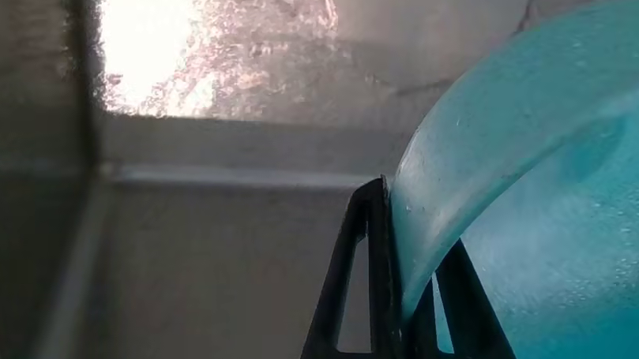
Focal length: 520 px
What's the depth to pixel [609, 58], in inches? approximately 3.1 inches
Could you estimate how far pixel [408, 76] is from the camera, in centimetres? approximately 43.7 centimetres
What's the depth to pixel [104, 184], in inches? approximately 14.2 inches
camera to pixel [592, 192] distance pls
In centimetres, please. approximately 14.6 centimetres
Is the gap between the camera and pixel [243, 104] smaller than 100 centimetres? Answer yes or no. yes
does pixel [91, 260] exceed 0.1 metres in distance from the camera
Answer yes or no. yes
